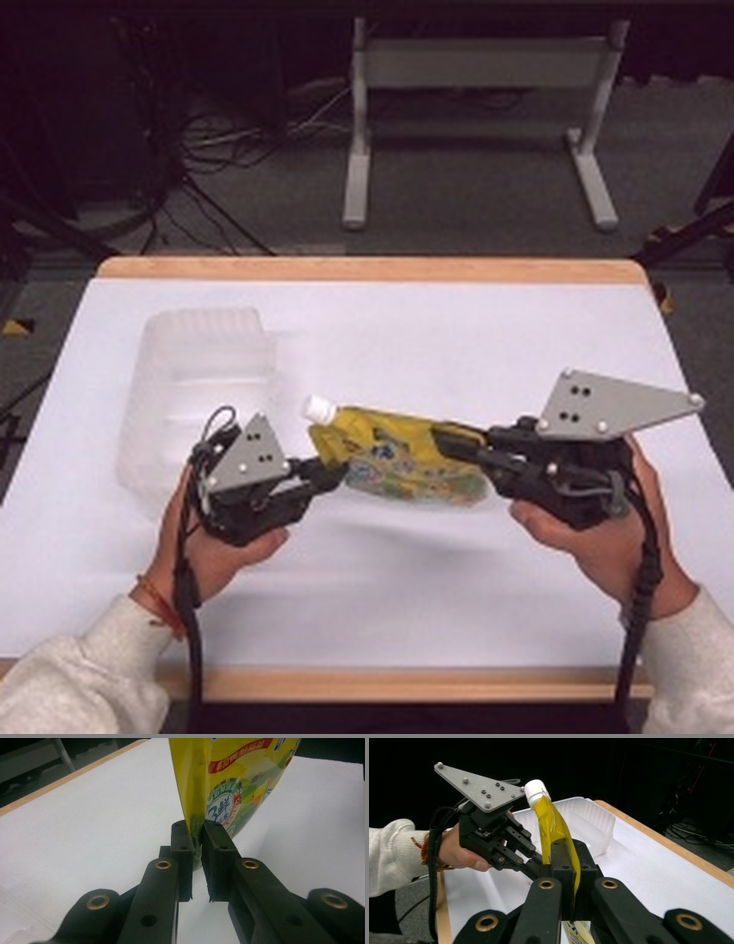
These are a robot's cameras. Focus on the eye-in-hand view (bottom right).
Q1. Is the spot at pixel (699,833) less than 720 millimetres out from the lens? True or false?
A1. false

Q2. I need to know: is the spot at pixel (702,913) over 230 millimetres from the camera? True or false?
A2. true

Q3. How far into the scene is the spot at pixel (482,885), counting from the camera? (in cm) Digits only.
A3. 36.2

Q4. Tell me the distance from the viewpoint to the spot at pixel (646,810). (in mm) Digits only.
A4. 1594

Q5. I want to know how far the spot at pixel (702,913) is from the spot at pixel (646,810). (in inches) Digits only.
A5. 56.4

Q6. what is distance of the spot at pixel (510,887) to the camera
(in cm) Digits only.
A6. 36.3

